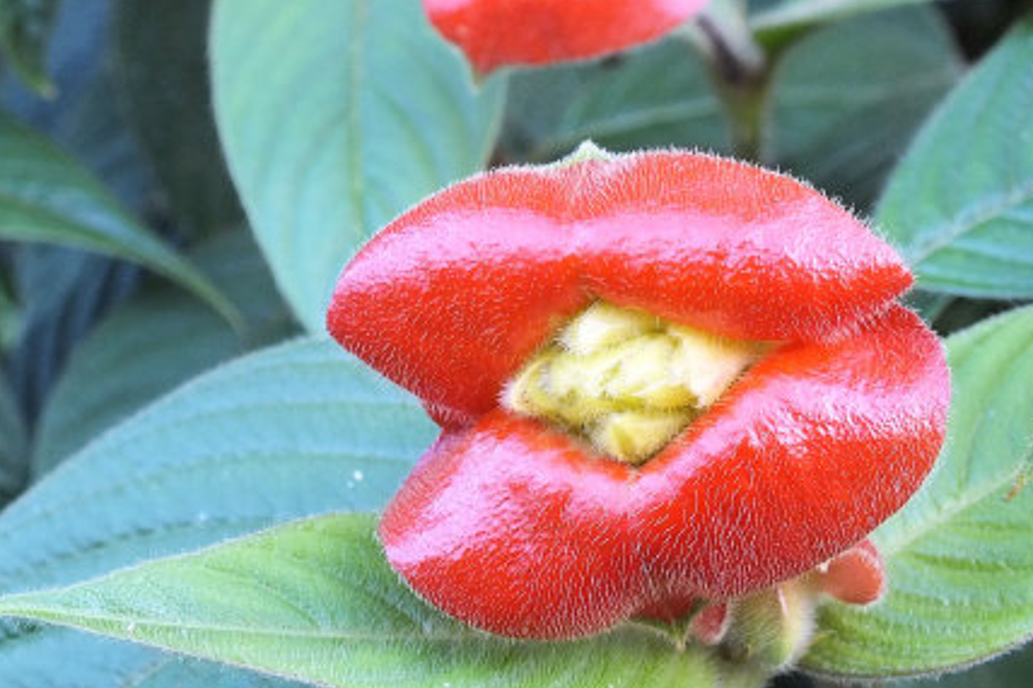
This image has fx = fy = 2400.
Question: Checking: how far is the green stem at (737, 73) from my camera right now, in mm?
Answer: Around 371 mm.

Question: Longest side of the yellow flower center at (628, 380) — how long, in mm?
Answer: Around 27 mm.

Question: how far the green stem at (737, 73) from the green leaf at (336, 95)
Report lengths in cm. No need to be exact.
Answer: Around 6 cm.

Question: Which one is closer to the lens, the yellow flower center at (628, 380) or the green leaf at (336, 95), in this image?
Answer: The yellow flower center.

